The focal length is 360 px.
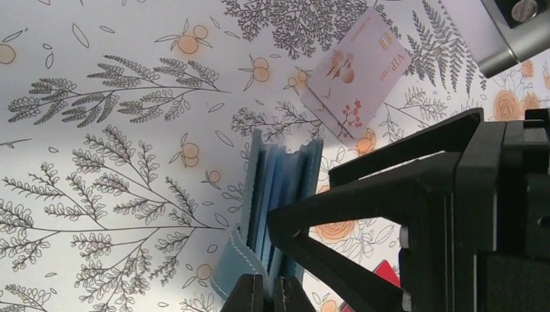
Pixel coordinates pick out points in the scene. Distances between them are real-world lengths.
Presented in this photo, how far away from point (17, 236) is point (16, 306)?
0.033 m

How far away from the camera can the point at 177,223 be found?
0.196m

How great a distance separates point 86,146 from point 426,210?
0.159m

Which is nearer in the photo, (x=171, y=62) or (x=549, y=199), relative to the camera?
(x=549, y=199)

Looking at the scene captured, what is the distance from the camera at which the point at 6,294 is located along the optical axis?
0.519 ft

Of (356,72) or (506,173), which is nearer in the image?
(506,173)

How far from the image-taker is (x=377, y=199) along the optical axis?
0.109 meters

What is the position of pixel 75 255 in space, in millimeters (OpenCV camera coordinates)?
(-100, 50, 172)

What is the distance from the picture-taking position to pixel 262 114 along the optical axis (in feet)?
0.731

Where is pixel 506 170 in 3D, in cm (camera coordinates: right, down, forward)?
(6.4, 0.4, 9.9)

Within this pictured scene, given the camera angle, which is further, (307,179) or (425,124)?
(425,124)

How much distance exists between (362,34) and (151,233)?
19.6cm

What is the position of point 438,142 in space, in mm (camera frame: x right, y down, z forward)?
(74, -6, 164)

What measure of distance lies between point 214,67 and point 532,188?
0.168 metres

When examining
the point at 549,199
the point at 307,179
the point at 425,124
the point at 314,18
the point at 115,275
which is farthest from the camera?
the point at 425,124

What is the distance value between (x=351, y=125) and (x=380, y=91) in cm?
3.8

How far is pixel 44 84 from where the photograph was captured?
0.555 ft

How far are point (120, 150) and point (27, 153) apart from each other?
0.042m

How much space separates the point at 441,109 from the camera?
0.979 ft

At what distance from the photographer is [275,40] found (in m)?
0.229

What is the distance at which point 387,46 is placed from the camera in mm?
271

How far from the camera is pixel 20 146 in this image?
164 millimetres

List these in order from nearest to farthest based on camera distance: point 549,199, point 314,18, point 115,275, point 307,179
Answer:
1. point 549,199
2. point 307,179
3. point 115,275
4. point 314,18
